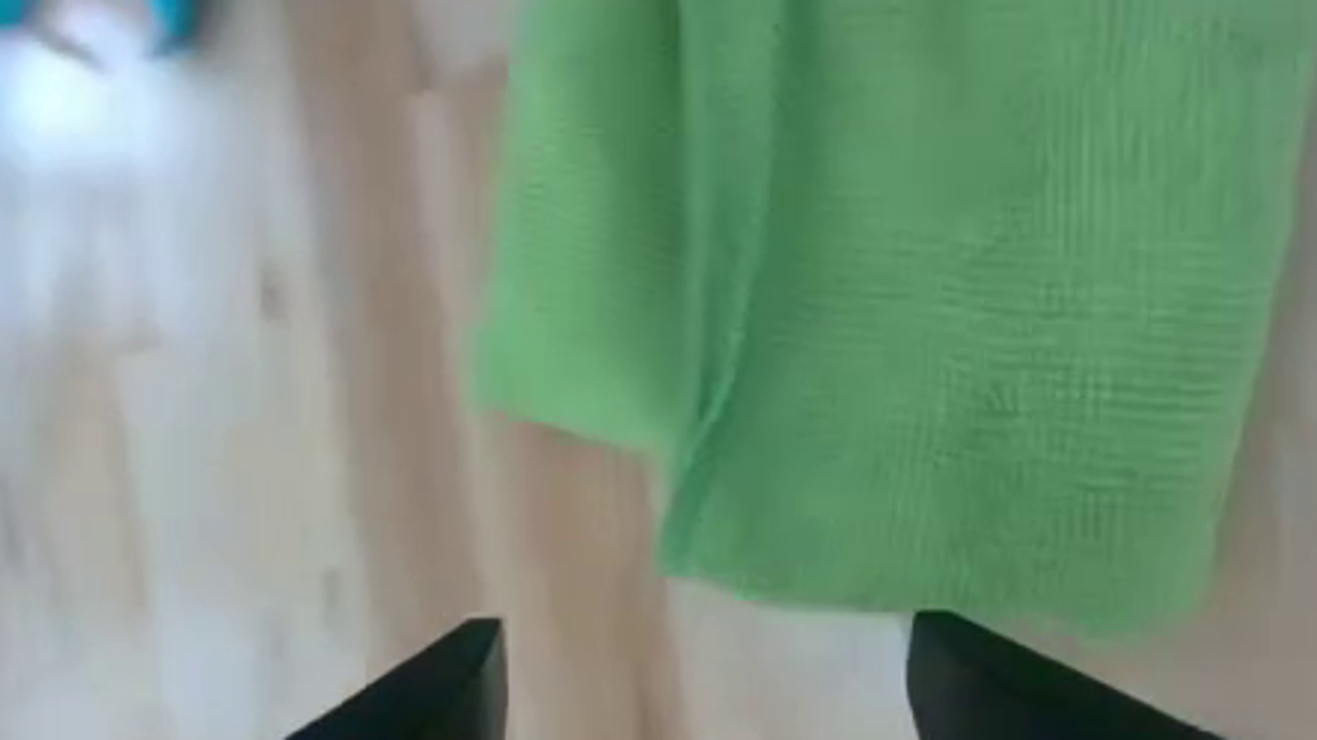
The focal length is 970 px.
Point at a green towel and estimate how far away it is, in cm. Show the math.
Location: (896, 194)
Endpoints: (500, 223), (1270, 294)
Apparent span = √((1270 - 500)² + (294 - 223)²) = 773 px
Real span ≈ 12.2 cm
Distance from the camera = focal length × real span / apparent span = 970 × 12.2 / 773 = 15.3 cm
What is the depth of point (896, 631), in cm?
15.7
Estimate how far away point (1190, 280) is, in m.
0.125
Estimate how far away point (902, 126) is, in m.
0.145
